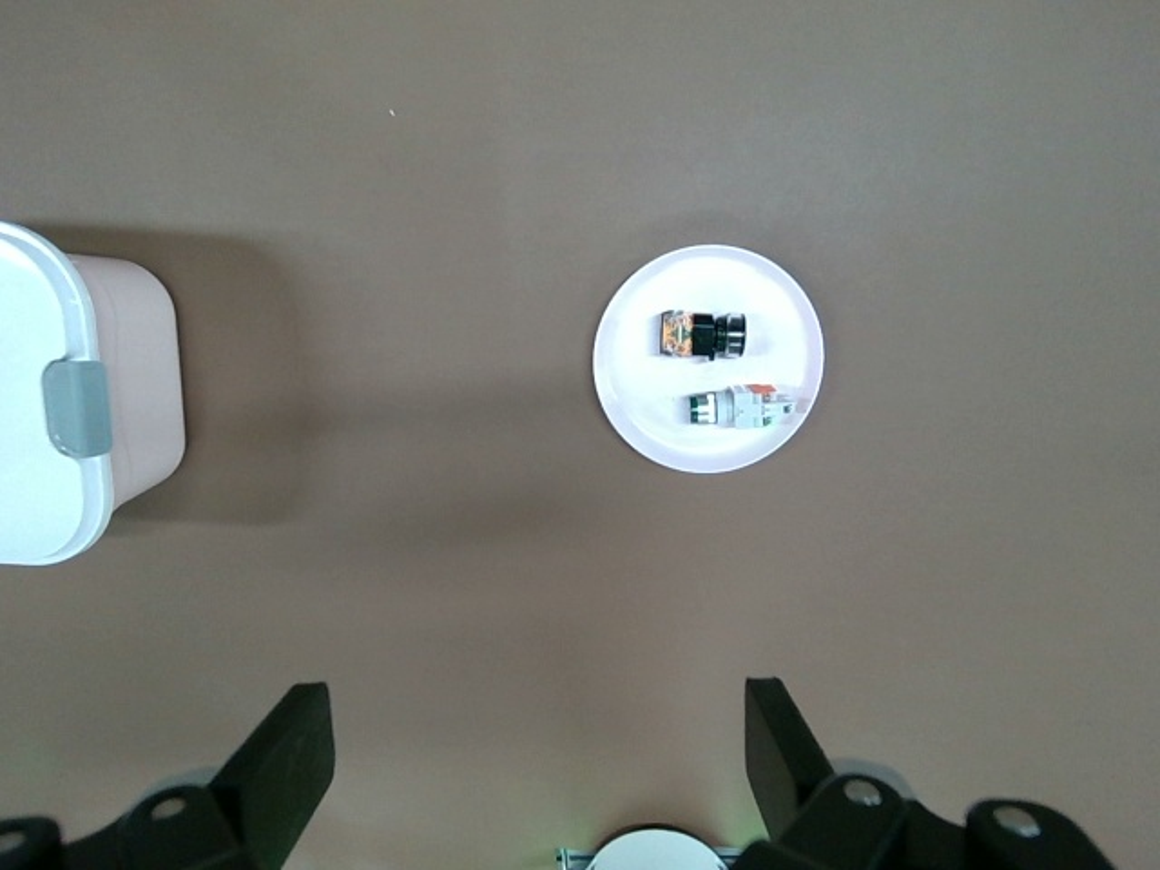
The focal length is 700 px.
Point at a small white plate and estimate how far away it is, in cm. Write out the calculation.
Location: (792, 321)
Edges: (626, 441), (792, 276)
Apparent span = √((792 − 626)² + (441 − 276)²) = 234 px
Physical span ≈ 18.6 cm
Depth = focal length × physical span ÷ apparent span = 700 × 18.6 ÷ 234 = 55.6 cm
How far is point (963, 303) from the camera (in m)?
0.559
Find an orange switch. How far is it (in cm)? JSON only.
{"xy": [702, 332], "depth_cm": 54.6}
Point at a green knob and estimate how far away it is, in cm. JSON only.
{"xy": [744, 405], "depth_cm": 55.4}
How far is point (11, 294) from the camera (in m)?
0.449
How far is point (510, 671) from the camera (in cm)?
65.8
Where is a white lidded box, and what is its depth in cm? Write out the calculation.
Location: (73, 419)
Edges: (92, 258), (92, 544)
Apparent span = 544 − 258 = 286 px
Physical span ≈ 20.4 cm
Depth = focal length × physical span ÷ apparent span = 700 × 20.4 ÷ 286 = 49.9 cm
